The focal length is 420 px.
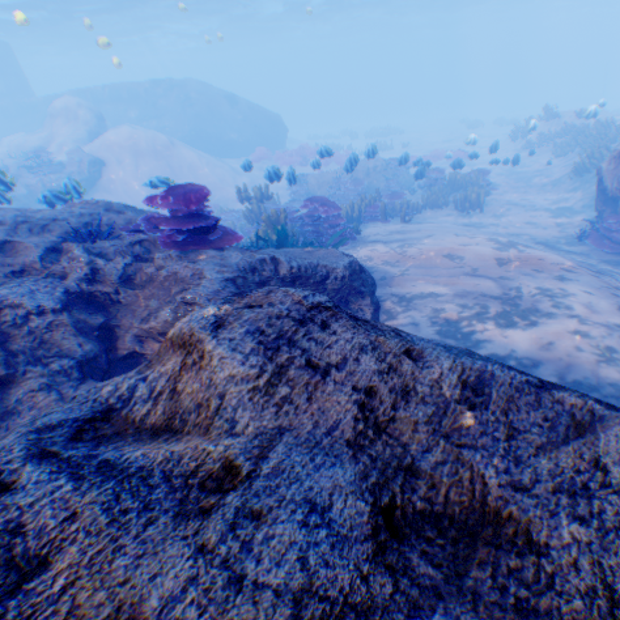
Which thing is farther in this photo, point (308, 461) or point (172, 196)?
point (172, 196)

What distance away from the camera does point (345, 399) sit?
1751 millimetres

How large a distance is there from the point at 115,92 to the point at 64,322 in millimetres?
33754

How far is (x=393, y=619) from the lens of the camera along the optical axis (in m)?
1.20

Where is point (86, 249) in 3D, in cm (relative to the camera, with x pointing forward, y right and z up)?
(511, -256, 72)

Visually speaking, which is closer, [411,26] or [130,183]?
[130,183]

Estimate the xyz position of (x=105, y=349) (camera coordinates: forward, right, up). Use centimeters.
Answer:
(452, -207, -40)

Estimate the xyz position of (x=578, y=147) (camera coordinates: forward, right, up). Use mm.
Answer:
(18916, 13059, 7911)

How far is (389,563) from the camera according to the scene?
1.32 metres

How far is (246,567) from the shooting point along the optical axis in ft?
4.04

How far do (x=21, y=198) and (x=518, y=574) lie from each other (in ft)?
72.5

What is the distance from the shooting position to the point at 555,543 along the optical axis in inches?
51.5

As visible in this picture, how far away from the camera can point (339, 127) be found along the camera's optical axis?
58.9 m

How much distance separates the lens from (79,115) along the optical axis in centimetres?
2574

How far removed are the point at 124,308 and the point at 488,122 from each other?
1825 inches

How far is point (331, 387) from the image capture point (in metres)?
1.77

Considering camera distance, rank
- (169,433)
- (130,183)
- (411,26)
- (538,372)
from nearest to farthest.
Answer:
(169,433) → (538,372) → (130,183) → (411,26)

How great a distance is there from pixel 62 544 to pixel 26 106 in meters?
41.5

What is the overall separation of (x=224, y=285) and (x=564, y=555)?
3539 millimetres

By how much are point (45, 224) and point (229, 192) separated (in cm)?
1726

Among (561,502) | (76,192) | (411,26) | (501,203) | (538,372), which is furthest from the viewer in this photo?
(411,26)

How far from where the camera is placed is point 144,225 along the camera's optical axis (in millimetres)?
5823
